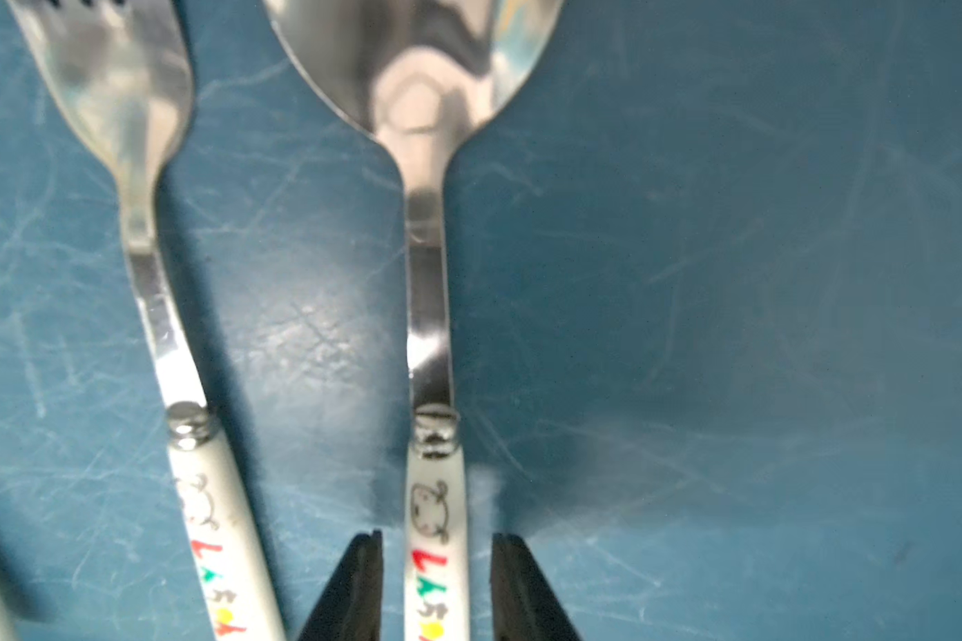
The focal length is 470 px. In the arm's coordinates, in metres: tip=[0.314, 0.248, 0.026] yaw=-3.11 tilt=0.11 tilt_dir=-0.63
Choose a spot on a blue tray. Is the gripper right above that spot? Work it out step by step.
Blue tray: pixel (777, 204)
Going straight down, the gripper lands at: (436, 560)
Offset right in the picture ≈ 0.049 m
Offset up in the picture ≈ 0.068 m
Picture right, in the arm's axes = (cos(yaw), sin(yaw)) = (cos(-3.11), sin(-3.11)) = (-1.000, -0.032)
Picture up, in the arm's axes = (-sin(yaw), cos(yaw)) = (0.032, -1.000)
Move = offset right * picture right + offset up * picture up = 0.049 * (-1.000, -0.032) + 0.068 * (0.032, -1.000) = (-0.047, -0.070) m
Target = tip + move = (0.314, 0.248) + (-0.047, -0.070) = (0.267, 0.178) m
Length of the move = sqrt((-0.047)^2 + (-0.070)^2) = 0.084 m
Lined up (within 0.02 m)? 0.084 >= 0.02, so no
